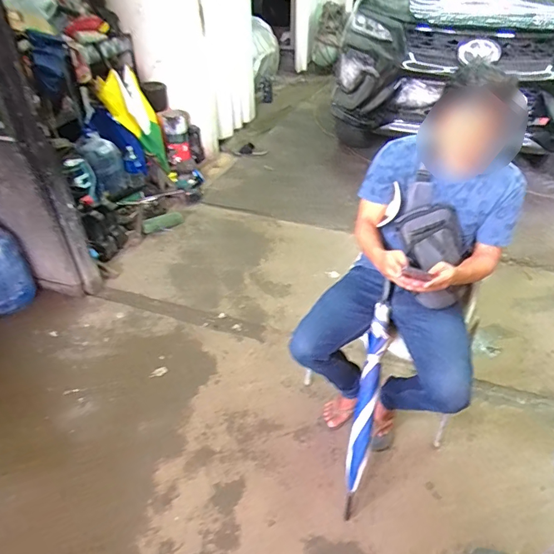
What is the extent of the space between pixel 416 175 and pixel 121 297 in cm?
146.5

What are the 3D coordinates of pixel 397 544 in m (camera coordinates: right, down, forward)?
(0.355, 0.787, 1.229)

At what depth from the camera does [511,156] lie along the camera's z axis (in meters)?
1.202

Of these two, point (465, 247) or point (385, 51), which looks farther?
point (385, 51)

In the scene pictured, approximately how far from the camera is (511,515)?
4.274ft

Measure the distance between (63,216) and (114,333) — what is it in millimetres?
546

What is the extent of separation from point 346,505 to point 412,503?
212 mm

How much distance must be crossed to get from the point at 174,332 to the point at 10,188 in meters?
0.871

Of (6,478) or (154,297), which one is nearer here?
(6,478)

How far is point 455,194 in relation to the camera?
49.41 inches

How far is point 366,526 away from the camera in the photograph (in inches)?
49.92

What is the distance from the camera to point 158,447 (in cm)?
147.7

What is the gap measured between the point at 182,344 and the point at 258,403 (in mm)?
460

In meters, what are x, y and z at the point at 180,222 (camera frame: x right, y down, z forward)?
(-0.579, -0.326, 2.511)

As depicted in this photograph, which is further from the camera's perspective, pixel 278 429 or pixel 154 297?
pixel 154 297

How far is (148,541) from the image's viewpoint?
4.056 feet

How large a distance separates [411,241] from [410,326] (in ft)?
0.848

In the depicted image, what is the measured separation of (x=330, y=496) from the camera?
1.342 metres

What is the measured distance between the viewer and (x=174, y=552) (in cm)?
121.5

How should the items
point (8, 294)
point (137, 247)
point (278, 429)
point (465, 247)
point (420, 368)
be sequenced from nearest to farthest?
point (420, 368), point (465, 247), point (278, 429), point (8, 294), point (137, 247)

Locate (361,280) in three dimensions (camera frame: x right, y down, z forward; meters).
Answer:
(0.277, 0.010, 1.376)

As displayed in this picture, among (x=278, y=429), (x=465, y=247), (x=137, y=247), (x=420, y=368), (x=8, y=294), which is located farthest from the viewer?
(x=137, y=247)

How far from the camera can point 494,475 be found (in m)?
1.396
